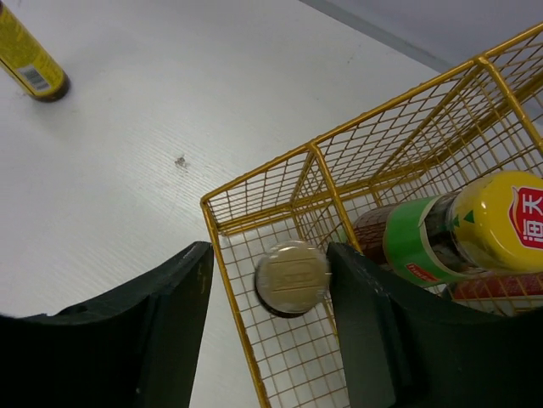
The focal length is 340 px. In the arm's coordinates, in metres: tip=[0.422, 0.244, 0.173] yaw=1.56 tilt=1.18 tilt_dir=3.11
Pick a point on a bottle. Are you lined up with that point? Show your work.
Bottle: at (453, 237)
Spot straight below the gripper: (268, 249)
Error right in the picture ≈ 0.064 m
Error up in the picture ≈ -0.002 m
Picture right, in the arm's axes = (cos(yaw), sin(yaw)) = (cos(1.56), sin(1.56)) = (0.011, 1.000)
Picture up, in the arm's axes = (-sin(yaw), cos(yaw)) = (-1.000, 0.011)
Move = error right × picture right + error up × picture up = 0.064 × (0.011, 1.000) + (-0.002) × (-1.000, 0.011) = (0.003, 0.064) m
Target = tip + move = (0.422, 0.244) + (0.003, 0.064) = (0.425, 0.308) m
Distance to move = √(0.003² + 0.064²) = 0.064 m
Lined up (within 0.02 m)? 0.064 ≥ 0.02, so no
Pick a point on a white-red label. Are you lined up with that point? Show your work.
White-red label: at (527, 207)
Spot straight below the gripper: (268, 249)
Error right in the picture ≈ 0.079 m
Error up in the picture ≈ 0.004 m
Picture right, in the arm's axes = (cos(yaw), sin(yaw)) = (cos(1.56), sin(1.56)) = (0.011, 1.000)
Picture up, in the arm's axes = (-sin(yaw), cos(yaw)) = (-1.000, 0.011)
Move = error right × picture right + error up × picture up = 0.079 × (0.011, 1.000) + 0.004 × (-1.000, 0.011) = (-0.003, 0.079) m
Target = tip + move = (0.422, 0.244) + (-0.003, 0.079) = (0.419, 0.323) m
Distance to move = √((-0.003)² + 0.079²) = 0.079 m
Lined up (within 0.02 m)? 0.079 ≥ 0.02, so no
